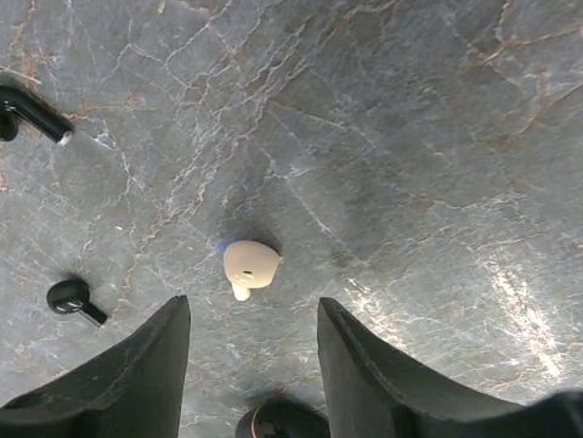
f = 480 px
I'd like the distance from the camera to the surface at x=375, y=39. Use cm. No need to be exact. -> 10 cm.
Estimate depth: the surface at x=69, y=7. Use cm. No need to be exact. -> 12 cm.
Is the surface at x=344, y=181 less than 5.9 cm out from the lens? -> Nope.
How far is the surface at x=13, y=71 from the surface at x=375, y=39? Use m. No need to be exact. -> 0.11 m.
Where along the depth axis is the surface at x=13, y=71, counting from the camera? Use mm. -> 139 mm.
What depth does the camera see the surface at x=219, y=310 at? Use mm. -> 188 mm.
